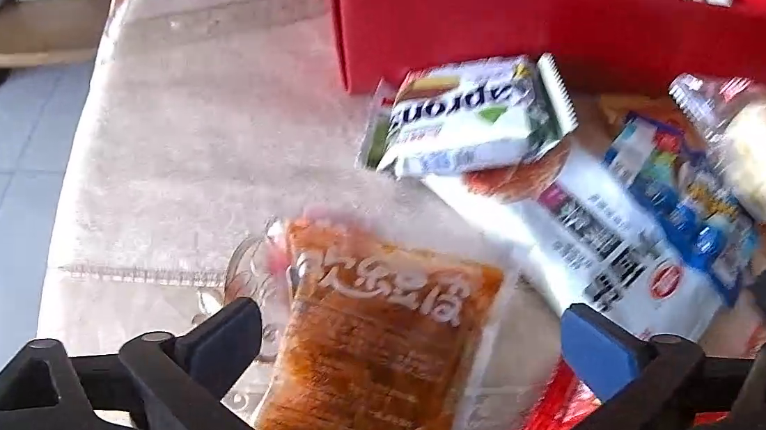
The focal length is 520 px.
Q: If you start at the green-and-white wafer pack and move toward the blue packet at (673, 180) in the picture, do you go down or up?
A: down
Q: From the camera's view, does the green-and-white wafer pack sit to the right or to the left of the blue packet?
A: left
